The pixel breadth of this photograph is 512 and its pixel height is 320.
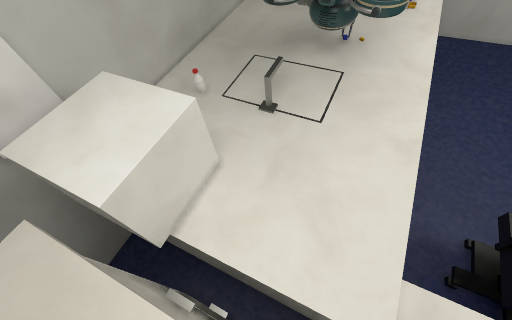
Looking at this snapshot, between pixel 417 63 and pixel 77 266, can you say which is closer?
pixel 77 266

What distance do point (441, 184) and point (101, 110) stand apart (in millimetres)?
2537

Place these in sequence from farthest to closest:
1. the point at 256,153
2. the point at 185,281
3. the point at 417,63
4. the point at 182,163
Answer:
the point at 185,281
the point at 417,63
the point at 256,153
the point at 182,163

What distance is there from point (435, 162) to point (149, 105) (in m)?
2.445

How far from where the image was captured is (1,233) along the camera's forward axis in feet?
4.016

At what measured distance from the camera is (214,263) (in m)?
1.641

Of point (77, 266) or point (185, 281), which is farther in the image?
point (185, 281)

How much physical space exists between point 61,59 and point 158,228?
0.998 m

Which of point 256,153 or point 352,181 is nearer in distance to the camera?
point 352,181

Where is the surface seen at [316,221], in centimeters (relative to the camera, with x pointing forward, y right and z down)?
(109.6, 27.5, 27.9)

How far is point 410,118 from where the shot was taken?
139.1 centimetres

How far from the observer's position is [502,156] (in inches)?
86.67

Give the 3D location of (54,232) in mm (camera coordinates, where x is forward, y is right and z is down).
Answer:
(1470, -1227, 441)

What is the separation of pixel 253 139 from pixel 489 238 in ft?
6.414

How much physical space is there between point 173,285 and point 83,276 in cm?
142.9

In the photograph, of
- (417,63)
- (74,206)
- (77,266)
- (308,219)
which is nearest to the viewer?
(77,266)

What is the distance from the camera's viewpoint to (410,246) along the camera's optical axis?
1.836 m

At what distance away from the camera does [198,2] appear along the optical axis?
1.938m

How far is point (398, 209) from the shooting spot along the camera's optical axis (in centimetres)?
109.5

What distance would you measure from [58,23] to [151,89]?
63.2 cm

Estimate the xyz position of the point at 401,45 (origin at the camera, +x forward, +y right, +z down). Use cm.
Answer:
(179.8, 108.3, -85.3)

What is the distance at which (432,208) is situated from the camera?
1.987m

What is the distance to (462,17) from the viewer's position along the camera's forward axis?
3.093 metres
